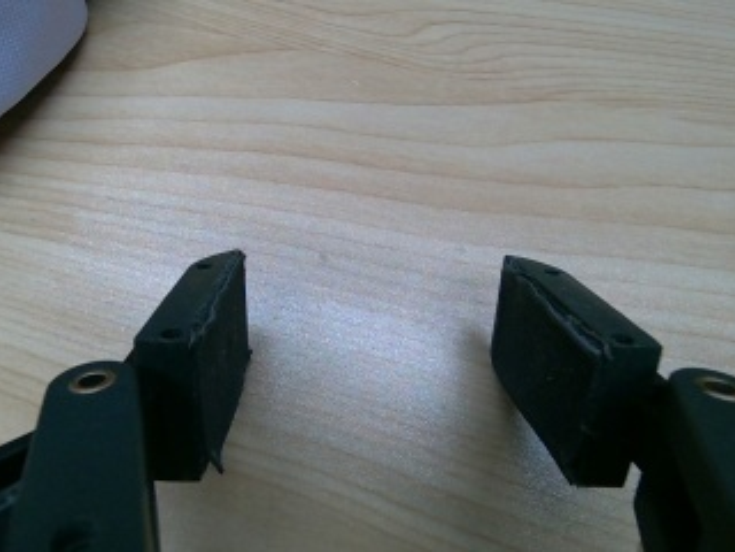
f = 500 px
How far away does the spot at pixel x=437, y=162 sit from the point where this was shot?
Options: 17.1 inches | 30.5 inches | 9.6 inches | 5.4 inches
5.4 inches
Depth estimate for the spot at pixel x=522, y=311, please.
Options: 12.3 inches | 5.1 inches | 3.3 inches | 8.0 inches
3.3 inches
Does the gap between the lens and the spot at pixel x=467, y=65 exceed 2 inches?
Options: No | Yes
Yes
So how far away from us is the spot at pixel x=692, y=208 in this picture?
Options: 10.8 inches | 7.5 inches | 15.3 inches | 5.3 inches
5.3 inches
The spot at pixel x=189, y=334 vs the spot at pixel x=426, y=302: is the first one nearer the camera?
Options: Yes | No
Yes
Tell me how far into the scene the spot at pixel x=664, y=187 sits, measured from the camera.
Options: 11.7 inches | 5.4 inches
5.4 inches
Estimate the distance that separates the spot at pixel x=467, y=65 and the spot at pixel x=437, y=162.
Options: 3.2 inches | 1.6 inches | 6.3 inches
1.6 inches
